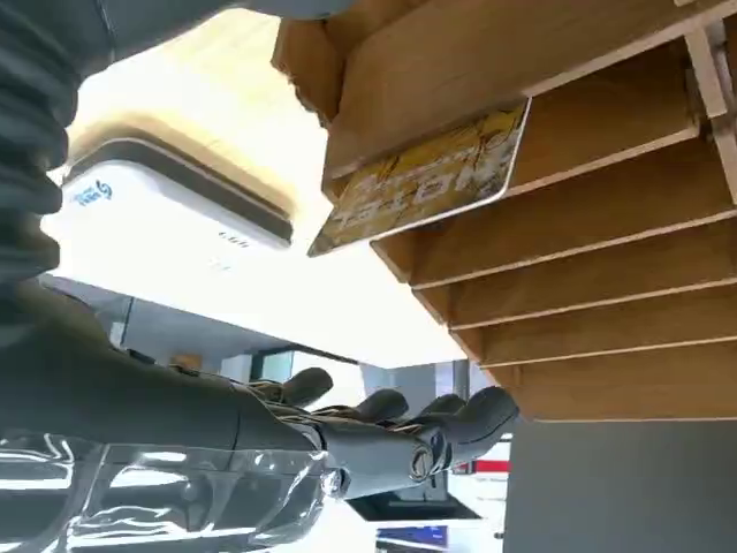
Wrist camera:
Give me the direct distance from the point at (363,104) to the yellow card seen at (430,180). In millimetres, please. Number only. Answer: 52
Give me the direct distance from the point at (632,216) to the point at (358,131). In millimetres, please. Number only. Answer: 81
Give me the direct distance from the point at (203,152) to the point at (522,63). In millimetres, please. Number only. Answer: 218
